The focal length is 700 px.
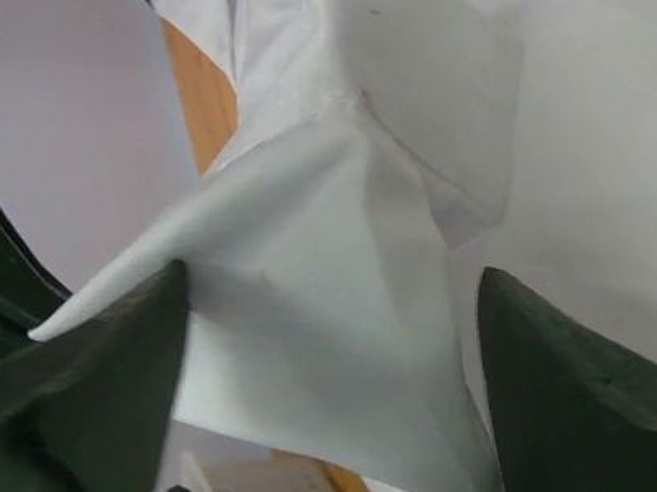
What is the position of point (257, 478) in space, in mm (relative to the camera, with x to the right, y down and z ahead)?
(-55, 180, 556)

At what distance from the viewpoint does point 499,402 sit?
12.9cm

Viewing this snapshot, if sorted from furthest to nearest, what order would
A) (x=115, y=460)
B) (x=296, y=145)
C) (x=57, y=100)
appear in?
(x=57, y=100)
(x=296, y=145)
(x=115, y=460)

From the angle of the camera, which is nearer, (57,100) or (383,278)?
(383,278)

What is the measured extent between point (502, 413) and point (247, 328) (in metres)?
0.06

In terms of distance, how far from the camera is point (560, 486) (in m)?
0.10

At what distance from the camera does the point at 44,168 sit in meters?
0.67

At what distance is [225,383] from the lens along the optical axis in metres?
0.16

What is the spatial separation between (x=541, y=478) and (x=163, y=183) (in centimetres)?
65.4

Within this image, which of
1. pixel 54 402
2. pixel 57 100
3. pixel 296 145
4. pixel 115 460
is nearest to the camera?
pixel 54 402

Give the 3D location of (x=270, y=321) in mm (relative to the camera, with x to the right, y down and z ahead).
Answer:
(-12, 16, 149)

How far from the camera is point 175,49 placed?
2.244 feet

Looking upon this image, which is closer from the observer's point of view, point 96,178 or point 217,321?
point 217,321

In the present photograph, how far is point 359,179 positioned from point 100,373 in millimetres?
64

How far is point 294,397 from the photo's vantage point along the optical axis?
154 mm

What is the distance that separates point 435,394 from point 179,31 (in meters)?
0.60

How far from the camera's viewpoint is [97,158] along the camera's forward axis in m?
0.69

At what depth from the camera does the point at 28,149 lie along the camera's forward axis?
2.195ft

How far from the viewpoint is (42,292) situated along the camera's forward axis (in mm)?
156

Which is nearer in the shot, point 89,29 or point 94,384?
point 94,384

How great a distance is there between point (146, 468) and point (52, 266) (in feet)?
1.99

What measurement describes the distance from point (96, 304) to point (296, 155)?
0.05 metres

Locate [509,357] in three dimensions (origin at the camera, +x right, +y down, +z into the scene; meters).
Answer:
(0.031, 0.019, 0.121)
